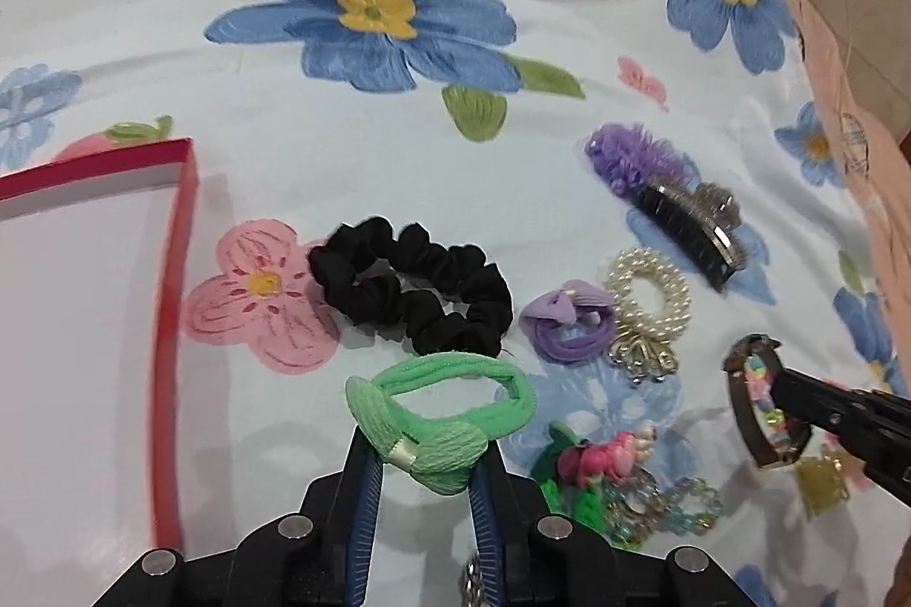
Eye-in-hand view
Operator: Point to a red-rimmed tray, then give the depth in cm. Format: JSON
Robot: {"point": [169, 312], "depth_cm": 15.9}
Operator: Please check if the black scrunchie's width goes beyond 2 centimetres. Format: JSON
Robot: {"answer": true}
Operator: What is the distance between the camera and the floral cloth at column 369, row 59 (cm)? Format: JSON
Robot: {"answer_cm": 29.8}
